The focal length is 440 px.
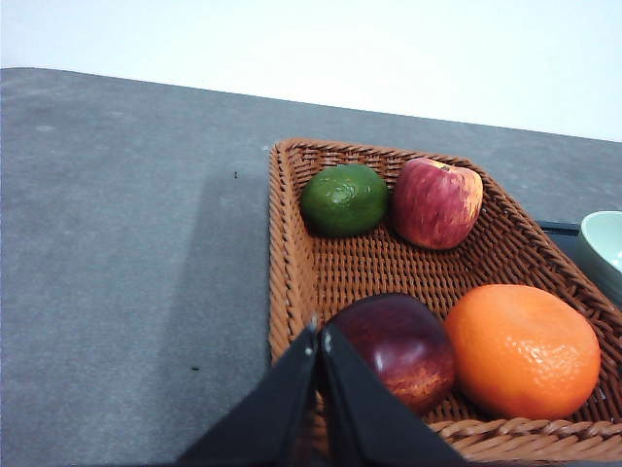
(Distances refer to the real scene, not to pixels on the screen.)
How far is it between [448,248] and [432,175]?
62mm

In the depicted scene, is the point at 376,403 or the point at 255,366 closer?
the point at 376,403

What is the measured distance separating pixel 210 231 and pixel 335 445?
292 mm

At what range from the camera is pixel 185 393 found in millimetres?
237

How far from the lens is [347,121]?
67.4 cm

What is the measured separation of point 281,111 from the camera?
2.171 feet

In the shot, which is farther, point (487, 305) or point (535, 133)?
point (535, 133)

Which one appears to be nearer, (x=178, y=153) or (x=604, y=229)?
(x=604, y=229)

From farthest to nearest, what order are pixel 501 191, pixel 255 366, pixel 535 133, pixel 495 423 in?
pixel 535 133
pixel 501 191
pixel 255 366
pixel 495 423

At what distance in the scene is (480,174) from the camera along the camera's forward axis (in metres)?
0.398

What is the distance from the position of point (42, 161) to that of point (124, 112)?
0.162 metres

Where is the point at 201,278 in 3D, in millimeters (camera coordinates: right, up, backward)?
(-87, -33, -317)

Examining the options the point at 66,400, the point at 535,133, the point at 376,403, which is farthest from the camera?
the point at 535,133

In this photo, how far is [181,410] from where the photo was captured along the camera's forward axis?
0.749 ft

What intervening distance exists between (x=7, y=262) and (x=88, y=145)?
0.202 metres

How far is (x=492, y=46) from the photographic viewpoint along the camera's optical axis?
2.273ft

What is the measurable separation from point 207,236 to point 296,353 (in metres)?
0.270

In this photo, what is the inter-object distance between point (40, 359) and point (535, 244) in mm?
319

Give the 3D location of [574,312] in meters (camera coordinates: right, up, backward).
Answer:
(0.132, -0.042, -0.233)

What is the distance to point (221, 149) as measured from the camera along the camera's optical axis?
1.672ft

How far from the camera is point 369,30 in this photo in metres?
0.665

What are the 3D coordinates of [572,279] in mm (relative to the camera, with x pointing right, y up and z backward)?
(157, -30, -280)

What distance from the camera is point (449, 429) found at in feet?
0.554
